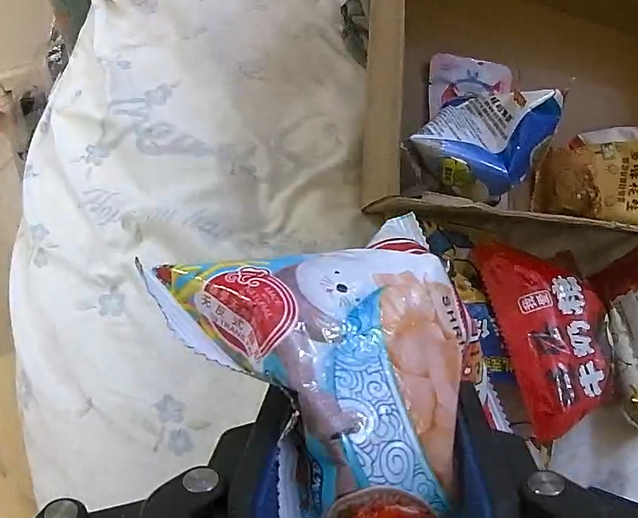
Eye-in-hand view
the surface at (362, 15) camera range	33 cm
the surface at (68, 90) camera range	34 cm
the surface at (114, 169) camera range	30 cm
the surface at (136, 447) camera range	23 cm
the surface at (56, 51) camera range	66 cm
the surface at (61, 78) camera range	36 cm
